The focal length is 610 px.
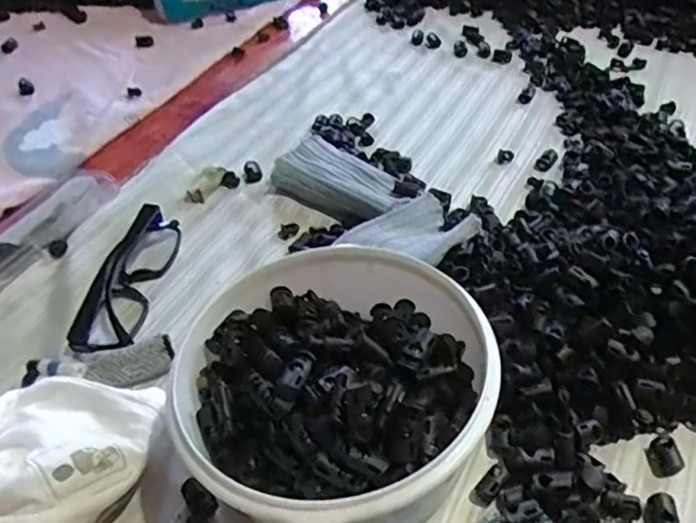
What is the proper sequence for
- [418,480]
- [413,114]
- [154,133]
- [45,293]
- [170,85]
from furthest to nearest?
[170,85], [154,133], [413,114], [45,293], [418,480]

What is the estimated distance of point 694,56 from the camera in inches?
24.98

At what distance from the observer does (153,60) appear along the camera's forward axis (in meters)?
0.779

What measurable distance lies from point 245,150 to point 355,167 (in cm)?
14.4

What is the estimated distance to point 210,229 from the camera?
51.4cm

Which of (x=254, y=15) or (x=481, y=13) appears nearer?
(x=481, y=13)

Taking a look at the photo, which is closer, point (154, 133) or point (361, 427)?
point (361, 427)

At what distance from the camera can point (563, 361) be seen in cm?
33.9

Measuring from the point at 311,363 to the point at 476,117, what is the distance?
14.76 inches

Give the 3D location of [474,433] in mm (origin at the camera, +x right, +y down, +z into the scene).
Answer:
(58, 78, 267)

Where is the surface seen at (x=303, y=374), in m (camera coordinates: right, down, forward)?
(-0.022, 0.057, 0.305)

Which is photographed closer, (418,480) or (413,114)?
(418,480)

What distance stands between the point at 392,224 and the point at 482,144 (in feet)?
0.569

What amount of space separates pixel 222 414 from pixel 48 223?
0.955 feet

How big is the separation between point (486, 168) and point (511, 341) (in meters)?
0.229

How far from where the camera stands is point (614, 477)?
0.309 meters

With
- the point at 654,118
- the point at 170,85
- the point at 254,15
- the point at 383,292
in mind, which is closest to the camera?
the point at 383,292

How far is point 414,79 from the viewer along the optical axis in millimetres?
658

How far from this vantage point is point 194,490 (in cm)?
33.3

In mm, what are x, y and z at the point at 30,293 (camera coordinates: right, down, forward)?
(-231, 25, 467)

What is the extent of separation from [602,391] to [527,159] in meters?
0.260

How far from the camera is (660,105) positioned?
0.569 meters

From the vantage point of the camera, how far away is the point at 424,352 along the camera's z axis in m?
0.309
